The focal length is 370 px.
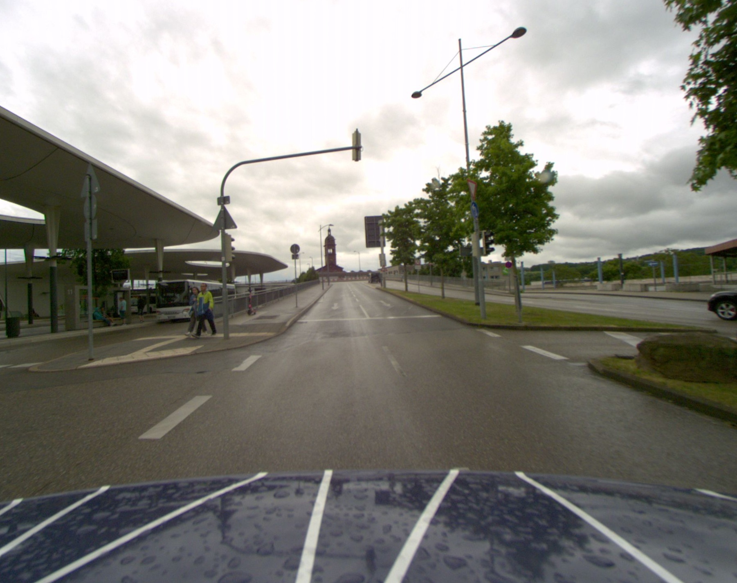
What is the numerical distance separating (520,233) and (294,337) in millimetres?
9434

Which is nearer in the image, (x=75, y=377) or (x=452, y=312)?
(x=75, y=377)

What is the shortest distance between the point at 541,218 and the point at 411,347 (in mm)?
8679

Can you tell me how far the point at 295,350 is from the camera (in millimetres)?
9557

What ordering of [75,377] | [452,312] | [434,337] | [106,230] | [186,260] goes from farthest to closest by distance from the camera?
[186,260] → [106,230] → [452,312] → [434,337] → [75,377]

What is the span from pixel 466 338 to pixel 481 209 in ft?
19.7

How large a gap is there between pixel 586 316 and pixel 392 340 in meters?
9.61

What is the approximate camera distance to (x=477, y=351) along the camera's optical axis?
8.88 meters

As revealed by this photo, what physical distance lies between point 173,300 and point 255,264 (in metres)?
29.0

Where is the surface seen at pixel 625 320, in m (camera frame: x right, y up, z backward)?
(9.24, -1.04, -14.71)

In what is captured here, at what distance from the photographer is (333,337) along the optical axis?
11.4m

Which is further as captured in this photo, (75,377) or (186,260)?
(186,260)

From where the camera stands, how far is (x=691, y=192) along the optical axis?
6079 mm

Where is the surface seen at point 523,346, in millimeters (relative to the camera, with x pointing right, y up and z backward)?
(3644, -1300, -9441)

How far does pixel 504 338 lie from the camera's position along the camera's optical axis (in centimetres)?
1074

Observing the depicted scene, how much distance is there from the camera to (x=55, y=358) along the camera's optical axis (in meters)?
9.73

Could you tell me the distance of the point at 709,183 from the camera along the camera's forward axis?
586cm

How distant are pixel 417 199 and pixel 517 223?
1006 centimetres

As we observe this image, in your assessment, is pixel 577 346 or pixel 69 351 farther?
pixel 69 351

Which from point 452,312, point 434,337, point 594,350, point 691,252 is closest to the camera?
point 594,350

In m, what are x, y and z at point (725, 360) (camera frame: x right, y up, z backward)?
(4.45, -0.86, -5.25)

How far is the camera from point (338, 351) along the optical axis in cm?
917

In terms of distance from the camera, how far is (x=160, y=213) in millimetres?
22050
